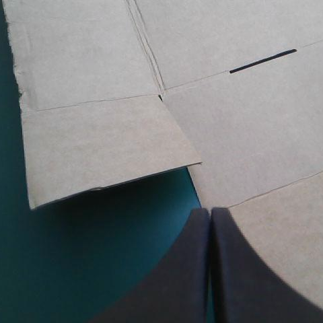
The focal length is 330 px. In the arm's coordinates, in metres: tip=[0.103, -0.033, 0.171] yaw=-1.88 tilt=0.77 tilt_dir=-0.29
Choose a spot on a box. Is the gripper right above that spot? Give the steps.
Box: pixel (279, 134)
Going straight down, the gripper lands at: (216, 256)
Gap right in the image ≈ 0.049 m
Gap up in the image ≈ 0.081 m
Image right, in the arm's axes = (cos(yaw), sin(yaw)) = (cos(-1.88), sin(-1.88)) = (-0.304, -0.953)
Image up, in the arm's axes = (-sin(yaw), cos(yaw)) = (0.953, -0.304)
Move = gap right × image right + gap up × image up = 0.049 × (-0.304, -0.953) + 0.081 × (0.953, -0.304) = (0.062, -0.071) m
New position = tip + move = (0.103, -0.033) + (0.062, -0.071) = (0.165, -0.104) m
Distance to move = √(0.062² + (-0.071)²) = 0.094 m
Lined up (within 0.02 m)? 0.094 ≥ 0.02, so no
